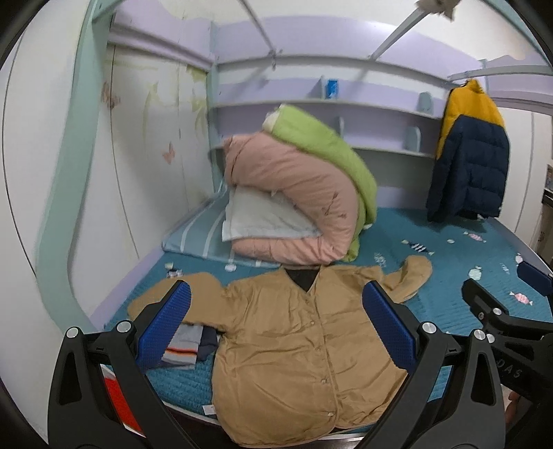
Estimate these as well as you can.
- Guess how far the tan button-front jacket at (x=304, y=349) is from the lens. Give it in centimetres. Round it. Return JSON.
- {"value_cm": 45}
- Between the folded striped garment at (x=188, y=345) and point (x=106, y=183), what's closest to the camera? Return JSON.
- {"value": "folded striped garment at (x=188, y=345)"}
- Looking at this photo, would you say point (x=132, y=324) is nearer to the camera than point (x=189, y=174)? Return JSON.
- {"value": true}
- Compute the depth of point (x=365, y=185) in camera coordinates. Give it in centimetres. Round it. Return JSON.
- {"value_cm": 82}
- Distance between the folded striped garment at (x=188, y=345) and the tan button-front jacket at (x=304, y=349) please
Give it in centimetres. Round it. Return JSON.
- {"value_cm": 28}
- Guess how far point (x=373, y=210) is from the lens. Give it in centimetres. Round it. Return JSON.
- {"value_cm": 87}
